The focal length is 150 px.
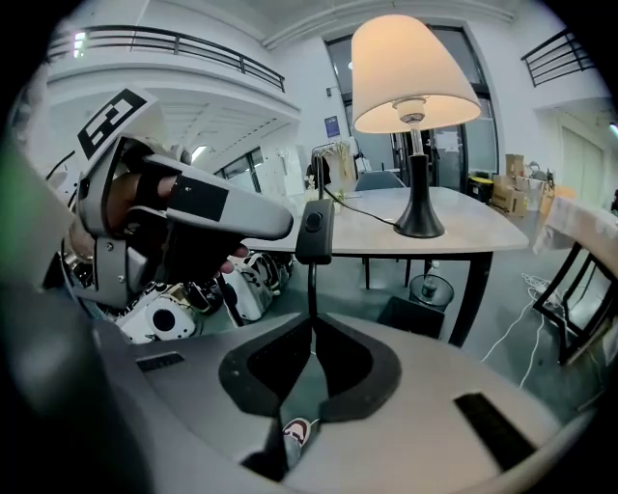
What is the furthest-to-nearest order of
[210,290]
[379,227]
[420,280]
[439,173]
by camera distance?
[439,173] > [210,290] > [420,280] > [379,227]

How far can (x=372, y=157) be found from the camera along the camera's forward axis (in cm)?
291.8

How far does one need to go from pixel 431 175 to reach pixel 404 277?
2.912 meters

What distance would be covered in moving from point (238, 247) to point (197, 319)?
1577 millimetres

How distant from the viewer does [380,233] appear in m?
0.264

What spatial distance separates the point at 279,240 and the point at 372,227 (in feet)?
0.706

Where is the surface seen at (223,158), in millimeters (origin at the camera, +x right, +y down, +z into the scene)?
(-3068, -2871, 4147)

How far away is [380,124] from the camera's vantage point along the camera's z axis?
22.1 centimetres

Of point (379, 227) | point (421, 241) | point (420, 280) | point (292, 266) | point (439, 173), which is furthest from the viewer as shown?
point (439, 173)

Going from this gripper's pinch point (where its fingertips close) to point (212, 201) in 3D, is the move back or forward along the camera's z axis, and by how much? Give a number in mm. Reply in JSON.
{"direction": "back", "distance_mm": 34}

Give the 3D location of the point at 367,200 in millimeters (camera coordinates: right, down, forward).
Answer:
(213, -166, 544)

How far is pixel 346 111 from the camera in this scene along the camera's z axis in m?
2.703

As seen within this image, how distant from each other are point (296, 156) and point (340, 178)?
3.699 feet

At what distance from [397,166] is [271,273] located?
3.291m

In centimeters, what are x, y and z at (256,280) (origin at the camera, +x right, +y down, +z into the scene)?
(-42.7, 28.5, 104.0)

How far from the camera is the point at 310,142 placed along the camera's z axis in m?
3.083

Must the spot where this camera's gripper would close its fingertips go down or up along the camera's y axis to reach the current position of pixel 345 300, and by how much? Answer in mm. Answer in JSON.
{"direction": "down", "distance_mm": 378}

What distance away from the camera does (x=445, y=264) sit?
3.482 ft

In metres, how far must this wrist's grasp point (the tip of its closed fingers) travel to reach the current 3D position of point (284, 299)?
1.188

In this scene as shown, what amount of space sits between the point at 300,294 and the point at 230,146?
4957 millimetres

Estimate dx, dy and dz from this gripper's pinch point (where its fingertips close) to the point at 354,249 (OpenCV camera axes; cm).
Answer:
(7.7, -4.1, 13.3)

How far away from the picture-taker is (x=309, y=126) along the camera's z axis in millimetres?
2935

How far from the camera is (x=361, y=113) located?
160 mm

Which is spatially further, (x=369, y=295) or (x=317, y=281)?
(x=317, y=281)

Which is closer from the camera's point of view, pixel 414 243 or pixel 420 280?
pixel 414 243

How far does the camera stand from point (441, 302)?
0.630 meters

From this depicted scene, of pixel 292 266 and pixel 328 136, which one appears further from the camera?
pixel 328 136
